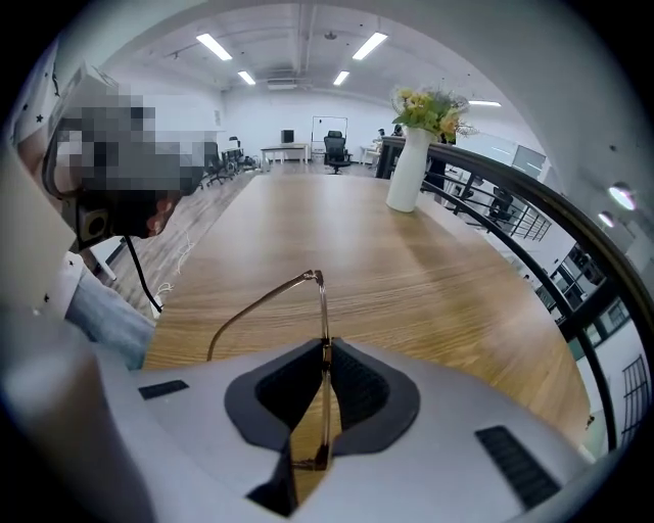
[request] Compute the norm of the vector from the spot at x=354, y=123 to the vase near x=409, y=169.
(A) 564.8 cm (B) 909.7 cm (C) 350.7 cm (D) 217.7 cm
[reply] A
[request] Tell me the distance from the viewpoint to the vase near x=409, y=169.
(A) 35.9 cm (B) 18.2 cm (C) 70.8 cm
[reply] A
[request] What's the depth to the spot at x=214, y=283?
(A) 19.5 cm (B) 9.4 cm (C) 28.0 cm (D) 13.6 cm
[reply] A
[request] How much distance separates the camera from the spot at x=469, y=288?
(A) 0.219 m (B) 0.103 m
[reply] A
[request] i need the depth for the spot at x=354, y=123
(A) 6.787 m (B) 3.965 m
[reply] B
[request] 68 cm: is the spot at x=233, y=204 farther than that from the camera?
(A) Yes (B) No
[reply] B
